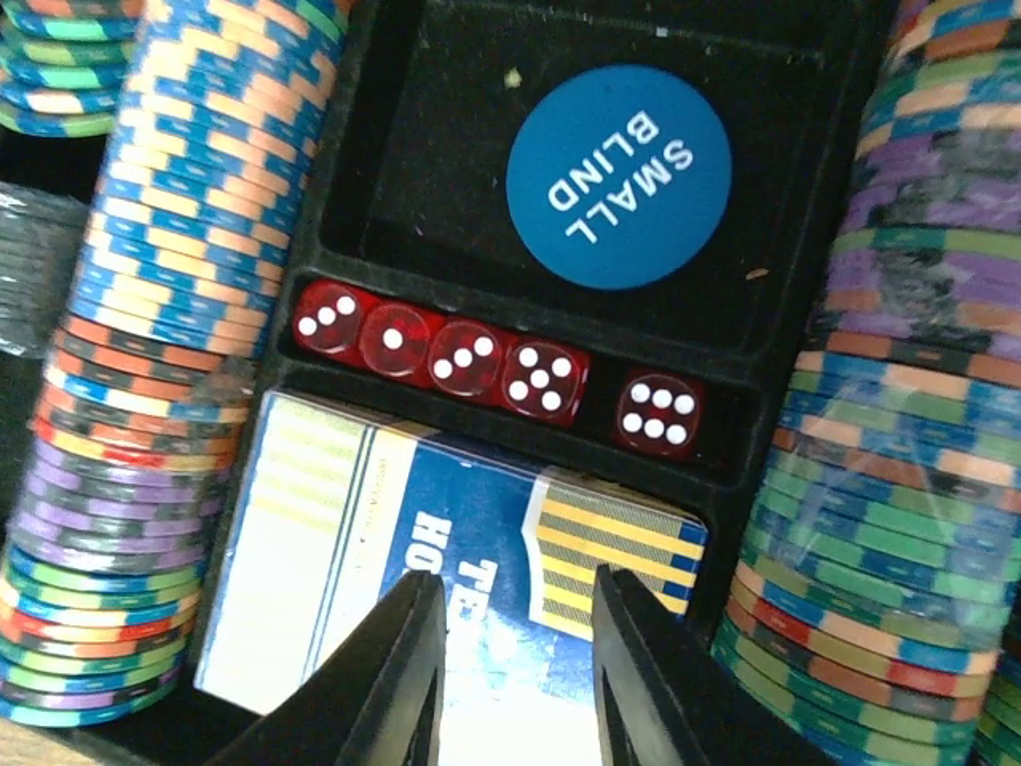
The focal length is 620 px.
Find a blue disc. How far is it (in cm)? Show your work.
Location: (618, 166)
Opposite edges: (506, 177), (731, 177)
Span in the image = 731 - 506 = 225 px
Actual span ≈ 4.8 cm
Distance from the camera = focal length * actual span / span in the image = 620 * 4.8 / 225 = 13.2 cm
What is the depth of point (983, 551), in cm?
8.7
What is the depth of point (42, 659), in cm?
11.9
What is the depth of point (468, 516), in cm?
11.8
